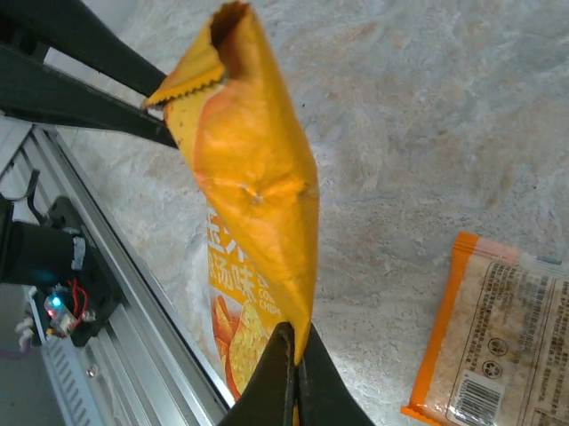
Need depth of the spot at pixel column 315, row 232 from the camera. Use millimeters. 72 millimeters.
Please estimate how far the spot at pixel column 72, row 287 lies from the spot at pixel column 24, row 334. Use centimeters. 10.8 centimeters.
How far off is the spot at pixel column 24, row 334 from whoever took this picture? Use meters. 0.390 meters.
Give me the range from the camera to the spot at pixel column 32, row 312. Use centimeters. 40.5 centimeters.
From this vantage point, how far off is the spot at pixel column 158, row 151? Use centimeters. 37.1 centimeters.
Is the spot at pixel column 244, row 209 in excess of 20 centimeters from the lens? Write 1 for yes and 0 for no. 0
